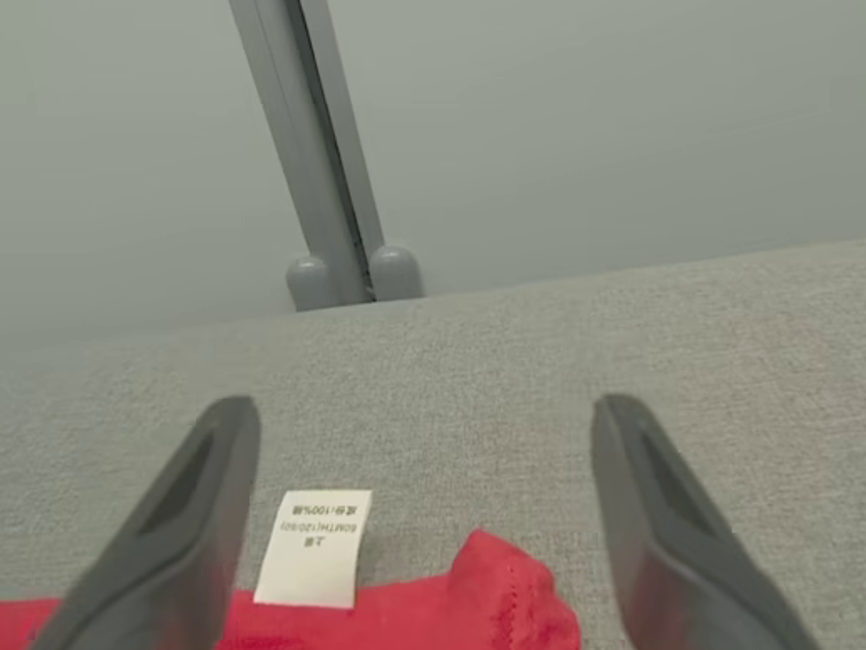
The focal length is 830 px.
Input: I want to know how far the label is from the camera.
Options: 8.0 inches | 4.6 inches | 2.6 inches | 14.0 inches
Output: 8.0 inches
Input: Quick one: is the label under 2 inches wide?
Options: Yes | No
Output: Yes
